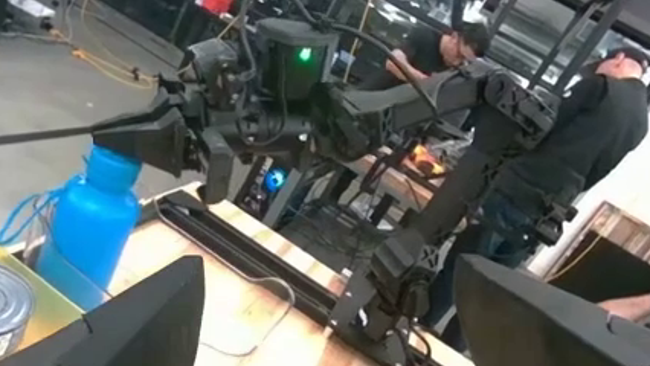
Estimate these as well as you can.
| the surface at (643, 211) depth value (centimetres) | 434.2 |
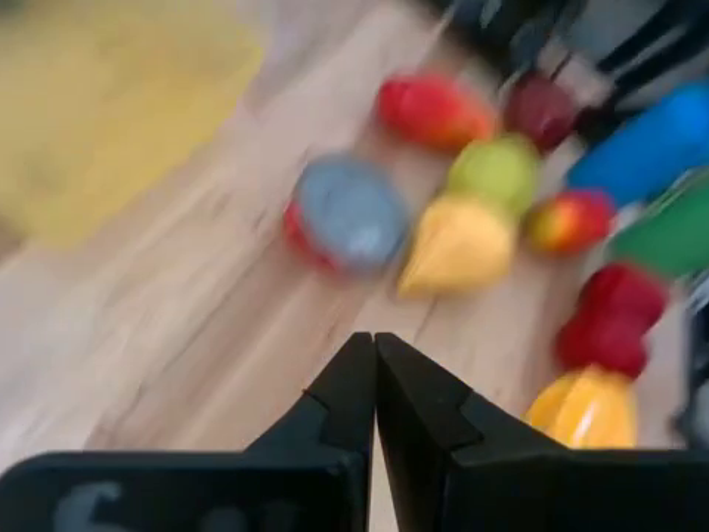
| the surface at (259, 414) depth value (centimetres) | 26.7 |
